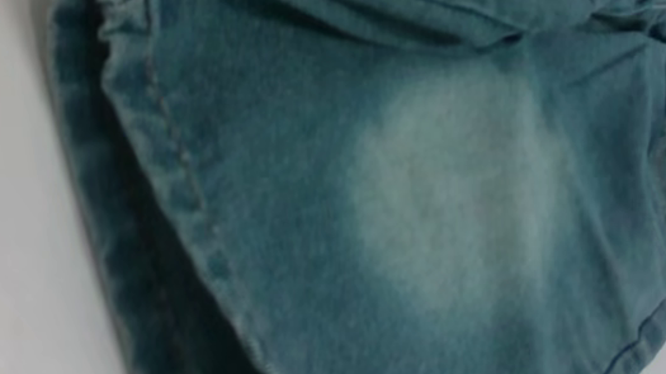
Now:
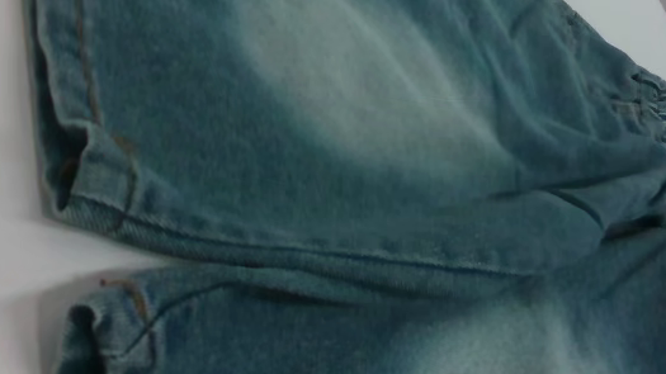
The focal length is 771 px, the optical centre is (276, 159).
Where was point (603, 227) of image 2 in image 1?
[594, 4]
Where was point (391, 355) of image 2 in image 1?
[371, 85]
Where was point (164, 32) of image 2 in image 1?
out of view
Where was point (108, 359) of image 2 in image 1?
[105, 6]
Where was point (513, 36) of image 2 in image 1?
out of view
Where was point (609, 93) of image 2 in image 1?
out of view
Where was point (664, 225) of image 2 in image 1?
[645, 32]
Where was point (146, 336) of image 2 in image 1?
out of view
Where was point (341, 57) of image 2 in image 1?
out of view
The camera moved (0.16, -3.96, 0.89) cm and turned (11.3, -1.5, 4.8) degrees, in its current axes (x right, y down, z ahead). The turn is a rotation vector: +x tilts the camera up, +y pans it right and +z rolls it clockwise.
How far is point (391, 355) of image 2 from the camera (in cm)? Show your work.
Match in image 1: (371, 85)
Lens distortion: small
Without the rotation = (371, 85) rotated by (-11.3, 1.5, -4.8) degrees = (391, 229)
Shift in y = 229 − 355 = -126 px
Pixels from centre = 229 − 159 = 70 px
Depth = (focal length × move down − pixels from centre × move ahead) / shift = (771 × (-3.96) − 70 × 0.89) / (-126) = (-3053.16 − 62.3) / (-126) = -3115.46 / (-126) = 24.7 cm
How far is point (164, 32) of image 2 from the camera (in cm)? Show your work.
Match in image 1: out of view, so can't triangulate
Depth ≈ 24.7 cm
